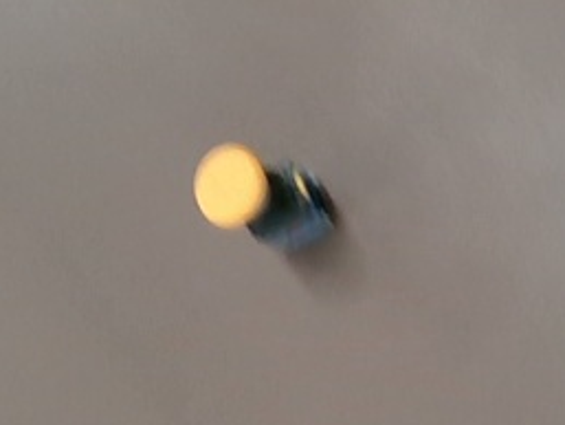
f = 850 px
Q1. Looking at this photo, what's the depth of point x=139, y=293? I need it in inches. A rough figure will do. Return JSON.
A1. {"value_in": 21}

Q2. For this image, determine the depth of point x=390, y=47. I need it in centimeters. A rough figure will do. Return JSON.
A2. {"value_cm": 47}

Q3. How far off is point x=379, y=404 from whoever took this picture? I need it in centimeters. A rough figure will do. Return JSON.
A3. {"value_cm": 43}

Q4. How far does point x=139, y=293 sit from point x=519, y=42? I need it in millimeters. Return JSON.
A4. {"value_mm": 266}

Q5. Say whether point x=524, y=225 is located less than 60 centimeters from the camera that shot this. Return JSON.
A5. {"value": true}

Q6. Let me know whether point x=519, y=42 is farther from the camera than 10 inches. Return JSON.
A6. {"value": true}

